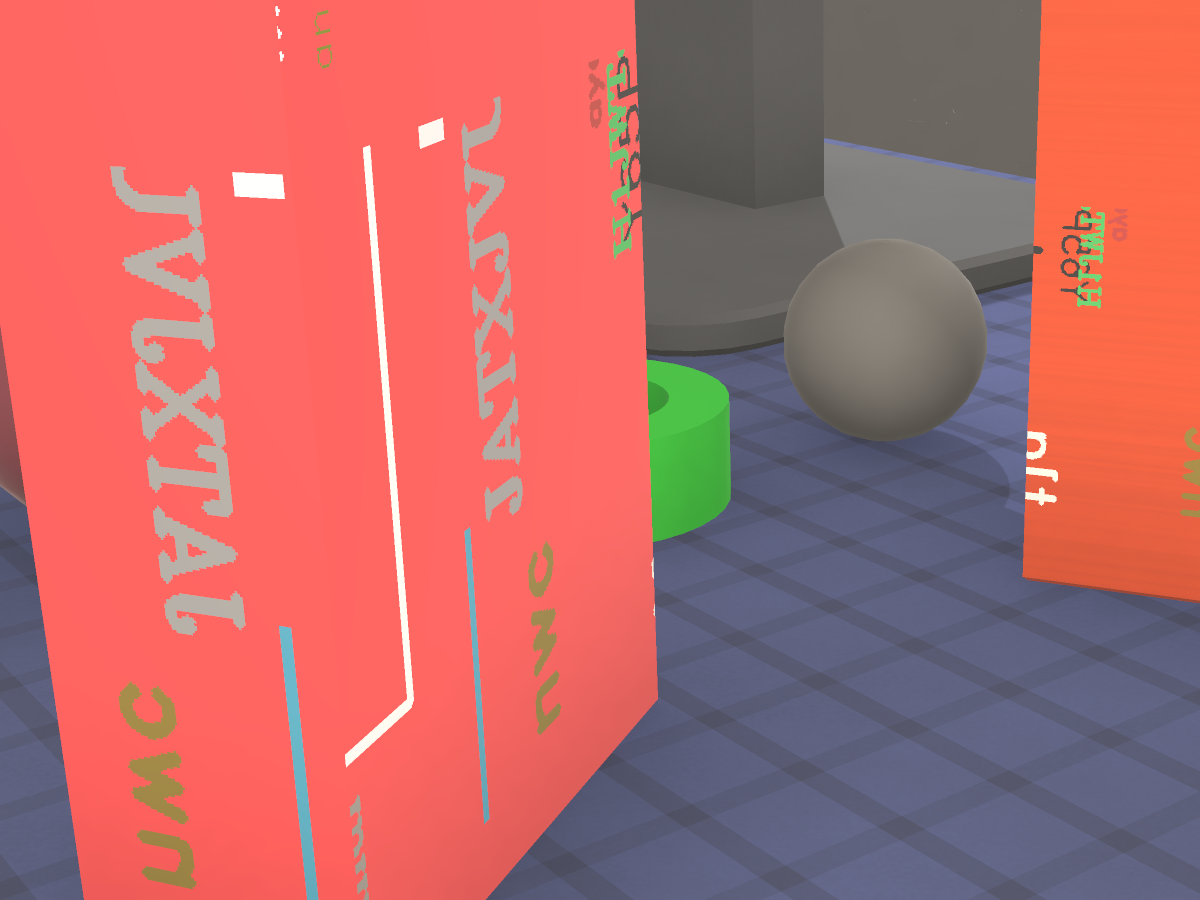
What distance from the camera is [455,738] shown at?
0.227m

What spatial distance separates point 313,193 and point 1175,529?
175mm

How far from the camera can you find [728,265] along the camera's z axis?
0.492m

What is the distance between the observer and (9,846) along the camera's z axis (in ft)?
0.845

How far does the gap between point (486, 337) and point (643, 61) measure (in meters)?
0.370

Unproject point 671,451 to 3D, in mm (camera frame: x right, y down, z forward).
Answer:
(12, 0, 345)

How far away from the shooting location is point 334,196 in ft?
0.628

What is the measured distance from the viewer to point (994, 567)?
0.331 meters

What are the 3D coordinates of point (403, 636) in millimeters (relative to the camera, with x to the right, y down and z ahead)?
(-21, 20, 213)

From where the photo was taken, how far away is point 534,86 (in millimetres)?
230

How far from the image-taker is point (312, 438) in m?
0.193

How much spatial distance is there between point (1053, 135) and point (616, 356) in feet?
0.278

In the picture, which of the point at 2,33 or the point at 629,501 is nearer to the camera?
the point at 2,33

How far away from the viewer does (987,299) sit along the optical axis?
1.608ft

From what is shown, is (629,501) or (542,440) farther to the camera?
(629,501)

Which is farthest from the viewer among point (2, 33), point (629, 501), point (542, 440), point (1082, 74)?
point (1082, 74)

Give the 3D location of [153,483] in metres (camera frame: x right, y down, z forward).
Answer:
(-0.046, 0.003, 0.202)

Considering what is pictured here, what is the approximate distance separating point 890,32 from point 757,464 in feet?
9.471

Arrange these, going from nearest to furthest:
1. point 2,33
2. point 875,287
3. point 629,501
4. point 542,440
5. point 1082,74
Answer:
point 2,33, point 542,440, point 629,501, point 1082,74, point 875,287

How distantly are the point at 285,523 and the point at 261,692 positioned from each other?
20 millimetres

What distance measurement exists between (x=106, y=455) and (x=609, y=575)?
8.3 cm

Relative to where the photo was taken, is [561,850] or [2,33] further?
[561,850]

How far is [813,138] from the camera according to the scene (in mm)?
557
